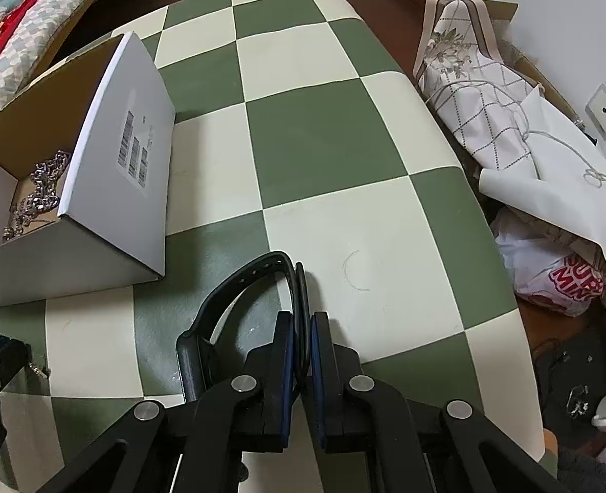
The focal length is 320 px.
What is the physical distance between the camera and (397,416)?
62mm

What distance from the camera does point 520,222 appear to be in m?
0.474

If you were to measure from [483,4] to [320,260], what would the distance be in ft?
2.220

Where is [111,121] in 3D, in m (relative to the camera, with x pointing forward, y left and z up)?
(0.109, 0.081, 0.053)

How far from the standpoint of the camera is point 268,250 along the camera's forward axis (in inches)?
5.77

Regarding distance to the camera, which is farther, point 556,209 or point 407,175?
point 556,209

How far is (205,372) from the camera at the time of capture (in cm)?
10.2

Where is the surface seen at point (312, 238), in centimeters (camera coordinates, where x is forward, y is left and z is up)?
(14.6, -0.4, 0.4)

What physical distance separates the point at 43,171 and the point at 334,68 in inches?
9.32

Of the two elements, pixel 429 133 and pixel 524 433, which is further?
pixel 429 133

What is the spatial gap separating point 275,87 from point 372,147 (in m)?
0.078

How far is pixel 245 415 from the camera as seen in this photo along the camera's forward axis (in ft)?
0.224

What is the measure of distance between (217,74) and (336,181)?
12.9 cm

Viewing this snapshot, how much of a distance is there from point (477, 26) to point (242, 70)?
23.39 inches

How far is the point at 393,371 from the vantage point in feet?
0.400

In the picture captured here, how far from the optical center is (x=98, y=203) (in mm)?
98

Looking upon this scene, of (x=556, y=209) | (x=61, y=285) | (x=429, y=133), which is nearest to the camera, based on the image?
(x=61, y=285)

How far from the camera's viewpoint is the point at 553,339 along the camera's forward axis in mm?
480

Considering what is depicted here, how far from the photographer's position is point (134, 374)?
0.430ft

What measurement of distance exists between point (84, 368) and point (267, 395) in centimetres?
12.9

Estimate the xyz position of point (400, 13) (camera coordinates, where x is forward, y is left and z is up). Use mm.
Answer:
(928, -376, 893)

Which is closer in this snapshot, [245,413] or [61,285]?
[245,413]

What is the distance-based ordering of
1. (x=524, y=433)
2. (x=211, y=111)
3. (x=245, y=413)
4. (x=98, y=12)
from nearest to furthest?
(x=245, y=413) → (x=524, y=433) → (x=211, y=111) → (x=98, y=12)
